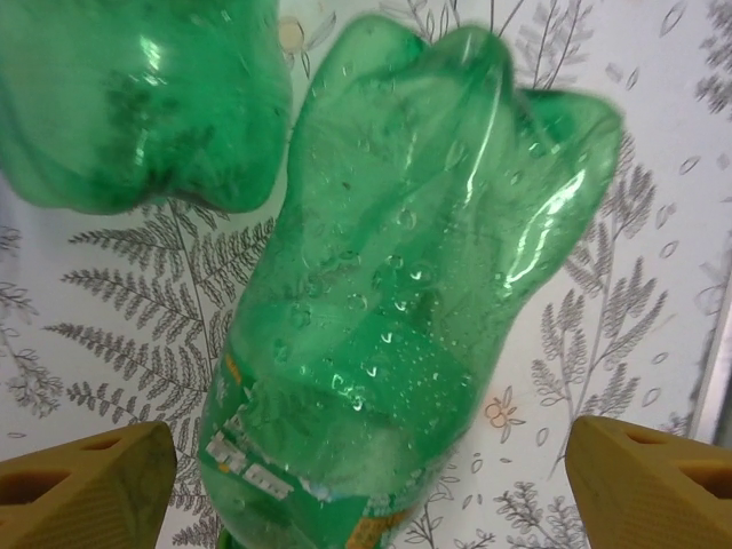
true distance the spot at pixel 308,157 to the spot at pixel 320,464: 6.0 cm
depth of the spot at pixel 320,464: 8.7 cm
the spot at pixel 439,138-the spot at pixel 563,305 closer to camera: The spot at pixel 439,138
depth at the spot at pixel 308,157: 8.8 cm
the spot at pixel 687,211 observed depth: 13.2 cm
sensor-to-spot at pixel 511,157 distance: 7.8 cm
